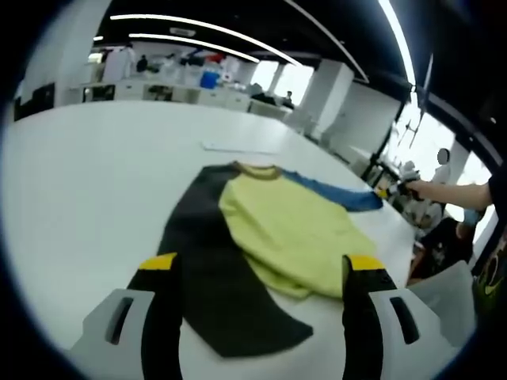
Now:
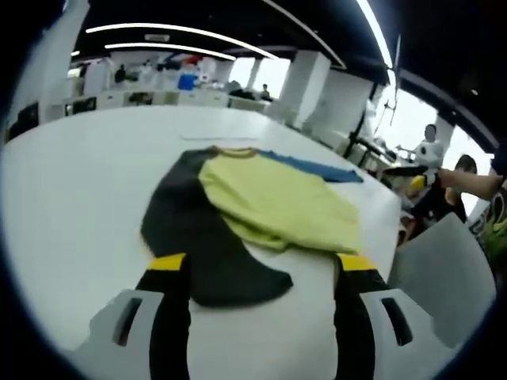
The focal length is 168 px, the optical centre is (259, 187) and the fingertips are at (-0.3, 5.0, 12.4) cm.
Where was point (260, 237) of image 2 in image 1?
[283, 284]
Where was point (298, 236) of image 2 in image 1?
[322, 286]
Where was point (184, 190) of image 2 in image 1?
[204, 218]
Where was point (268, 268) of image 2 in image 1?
[290, 319]
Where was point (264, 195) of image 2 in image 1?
[288, 231]
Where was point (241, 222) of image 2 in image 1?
[264, 266]
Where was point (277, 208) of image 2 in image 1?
[302, 249]
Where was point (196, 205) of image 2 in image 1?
[217, 241]
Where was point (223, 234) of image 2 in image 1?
[245, 275]
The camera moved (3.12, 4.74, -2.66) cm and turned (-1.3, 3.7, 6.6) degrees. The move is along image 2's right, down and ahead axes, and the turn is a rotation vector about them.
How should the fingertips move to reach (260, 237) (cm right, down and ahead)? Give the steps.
Match in image 1: (283, 284)
Lens distortion: too large to triangulate
Estimated depth ≈ 21.7 cm
Right of the camera ≈ 0.0 cm
Down from the camera ≈ 6.8 cm
Offset = (right, down, depth) - fingertips = (0.0, 6.8, 21.7) - (-0.3, 5.0, 12.4) = (0.3, 1.8, 9.3) cm
Between the fingers? no
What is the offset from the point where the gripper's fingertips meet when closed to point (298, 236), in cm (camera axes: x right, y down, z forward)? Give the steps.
Match in image 1: (322, 286)
Lens distortion: too large to triangulate
Estimated depth ≈ 21.4 cm
Right of the camera ≈ 5.1 cm
Down from the camera ≈ 6.6 cm
Offset = (right, down, depth) - fingertips = (5.1, 6.6, 21.4) - (-0.3, 5.0, 12.4) = (5.4, 1.6, 9.0) cm
Between the fingers? no
